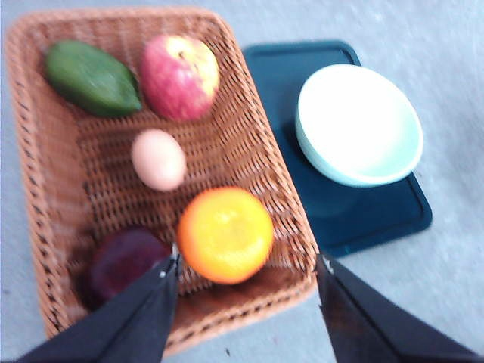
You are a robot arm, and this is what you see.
<question>If the red apple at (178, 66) were moved slightly rightward in the frame, would it get farther from the green avocado-like fruit at (88, 76) in the image?</question>
<answer>yes</answer>
<question>If the image were rotated a full 360 degrees, which side would the dark red fruit at (130, 251) be on, left or right?</question>
<answer>left</answer>
<question>Where should a robot be, right or left of the wicker basket at (85, 192), to pull it away from the side edge of the picture it's nearest?</question>
<answer>right</answer>
<question>If the red apple slid steadily rightward across the picture while the green avocado-like fruit at (88, 76) stayed put, would their side-to-side gap shrink at first?</question>
<answer>no</answer>
<question>In pixel coordinates where y counts downward from the top row, which of the red apple or the dark red fruit at (130, 251) has the smaller y value?</question>
<answer>the red apple</answer>
<question>If this photo were flipped upside down, would the green avocado-like fruit at (88, 76) appear above the dark red fruit at (130, 251)?</question>
<answer>no</answer>
